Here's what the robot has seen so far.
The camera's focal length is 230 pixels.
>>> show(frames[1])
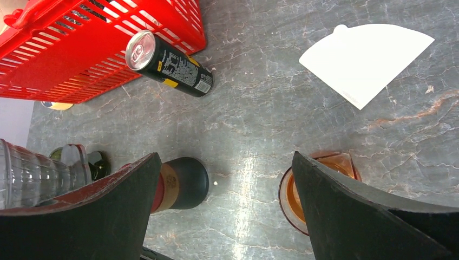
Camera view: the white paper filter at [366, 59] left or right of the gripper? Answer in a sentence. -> To grasp the white paper filter at [366, 59], the jaws have to slide right.
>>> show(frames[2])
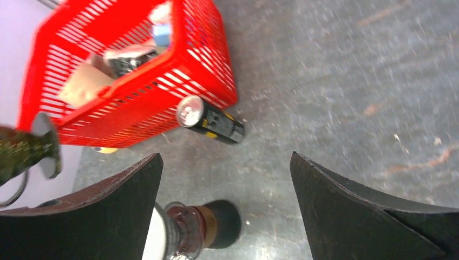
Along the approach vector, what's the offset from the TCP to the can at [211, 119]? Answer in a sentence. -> The remaining forward travel before the fingers are even with the can at [211, 119] is 17.8 cm.
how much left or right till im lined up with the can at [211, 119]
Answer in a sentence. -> To line the gripper up with the can at [211, 119], it needs to move 2.6 cm to the left.
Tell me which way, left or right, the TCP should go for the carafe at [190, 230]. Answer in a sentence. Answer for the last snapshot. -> To reach the carafe at [190, 230], the hand has to go left.
